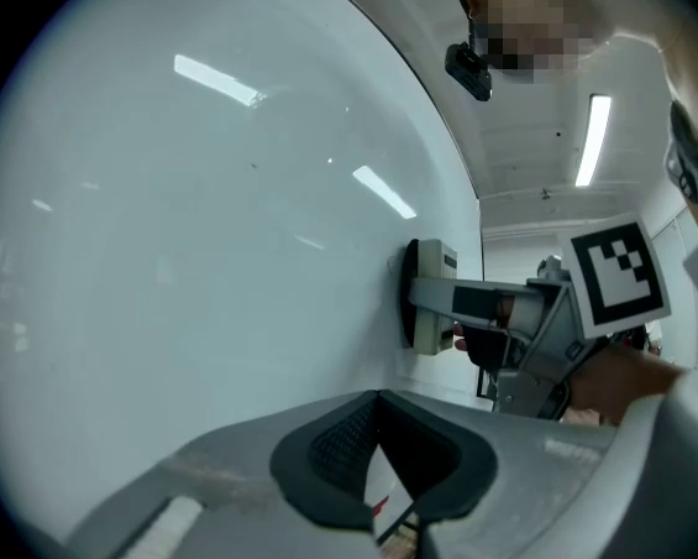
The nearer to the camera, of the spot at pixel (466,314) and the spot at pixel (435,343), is the spot at pixel (466,314).
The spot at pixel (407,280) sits 0.174 meters from the camera.
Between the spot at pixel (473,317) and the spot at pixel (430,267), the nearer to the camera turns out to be the spot at pixel (473,317).
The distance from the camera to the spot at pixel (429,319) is 0.164 meters.
